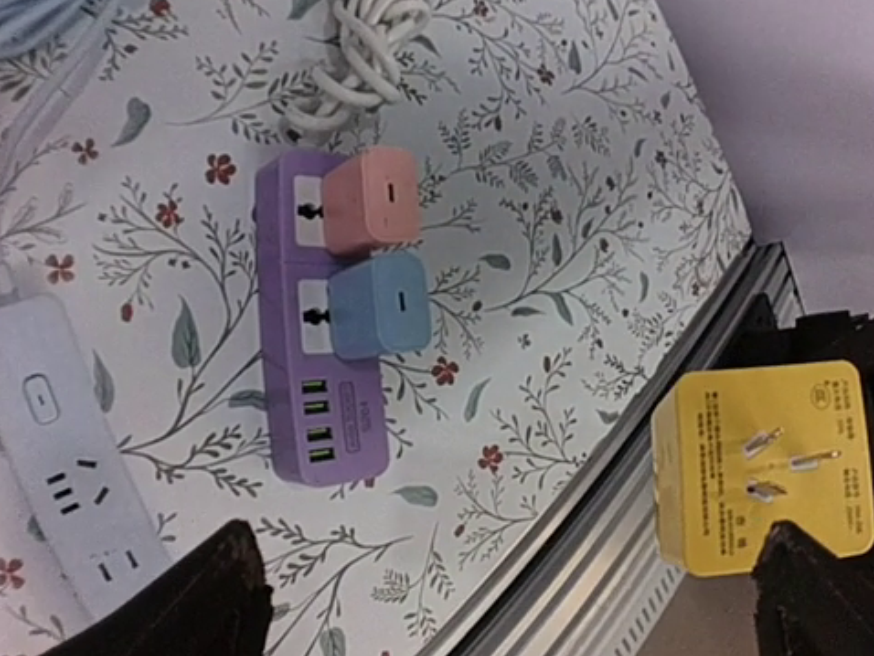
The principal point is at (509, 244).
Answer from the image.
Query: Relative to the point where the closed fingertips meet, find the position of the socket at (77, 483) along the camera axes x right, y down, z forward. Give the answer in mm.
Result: (-163, 38, 93)
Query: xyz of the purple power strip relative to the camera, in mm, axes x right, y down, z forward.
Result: (-83, 70, 268)
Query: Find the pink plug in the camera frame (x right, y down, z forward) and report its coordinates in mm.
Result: (-58, -21, 258)
